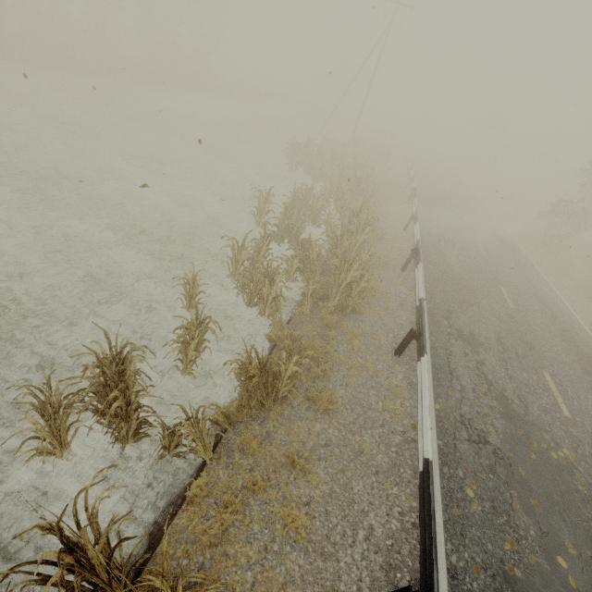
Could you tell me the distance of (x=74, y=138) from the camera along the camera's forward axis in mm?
14234

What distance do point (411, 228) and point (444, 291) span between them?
6.30 meters

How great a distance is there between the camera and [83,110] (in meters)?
17.6

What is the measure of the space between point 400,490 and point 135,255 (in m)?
8.84

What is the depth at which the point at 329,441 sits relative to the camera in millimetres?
5461

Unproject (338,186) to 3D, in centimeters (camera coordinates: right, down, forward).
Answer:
(216, -563, 1521)

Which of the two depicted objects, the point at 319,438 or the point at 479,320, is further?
the point at 479,320

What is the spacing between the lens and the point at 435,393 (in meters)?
6.93

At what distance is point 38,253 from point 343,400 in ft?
28.0

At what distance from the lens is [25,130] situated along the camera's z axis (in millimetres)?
13258

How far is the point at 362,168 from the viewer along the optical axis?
1953 centimetres

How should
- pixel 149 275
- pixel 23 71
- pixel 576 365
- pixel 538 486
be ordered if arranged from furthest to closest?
pixel 23 71, pixel 576 365, pixel 149 275, pixel 538 486

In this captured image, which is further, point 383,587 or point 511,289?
point 511,289

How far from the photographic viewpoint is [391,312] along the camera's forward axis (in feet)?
30.8

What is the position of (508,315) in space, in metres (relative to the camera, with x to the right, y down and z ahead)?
(7.77, 0.73, 10.84)

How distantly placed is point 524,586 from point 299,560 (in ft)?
11.1

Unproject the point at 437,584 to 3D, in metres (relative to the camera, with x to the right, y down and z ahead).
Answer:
(1.63, 3.33, 3.43)

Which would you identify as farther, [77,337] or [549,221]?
[549,221]

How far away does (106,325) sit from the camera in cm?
665

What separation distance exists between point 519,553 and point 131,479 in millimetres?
6177

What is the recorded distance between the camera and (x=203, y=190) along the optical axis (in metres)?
14.1

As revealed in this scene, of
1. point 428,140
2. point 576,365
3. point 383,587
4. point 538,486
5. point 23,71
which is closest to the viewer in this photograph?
point 383,587
